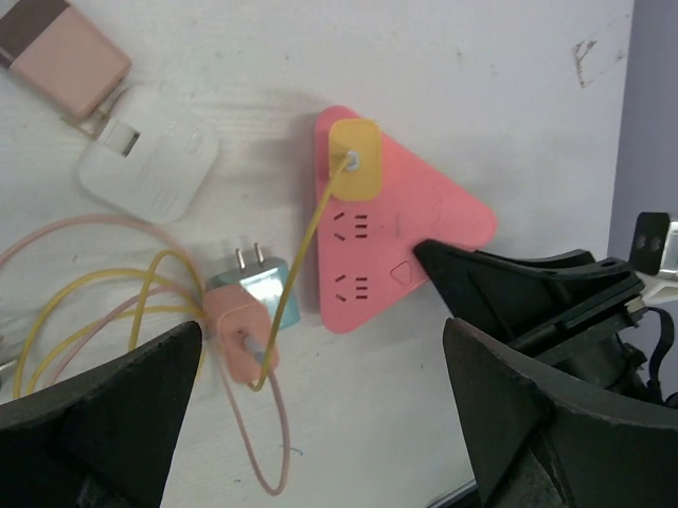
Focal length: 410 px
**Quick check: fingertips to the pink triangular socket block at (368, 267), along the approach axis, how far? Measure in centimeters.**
It's 10 cm.

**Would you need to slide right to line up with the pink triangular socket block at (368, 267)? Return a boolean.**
true

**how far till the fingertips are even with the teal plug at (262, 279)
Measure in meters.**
I'd say 0.08 m.

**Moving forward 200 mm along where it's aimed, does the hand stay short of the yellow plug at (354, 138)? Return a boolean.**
false

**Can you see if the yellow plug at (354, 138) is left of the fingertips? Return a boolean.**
false

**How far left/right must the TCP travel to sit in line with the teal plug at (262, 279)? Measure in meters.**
Probably 0.04 m left.

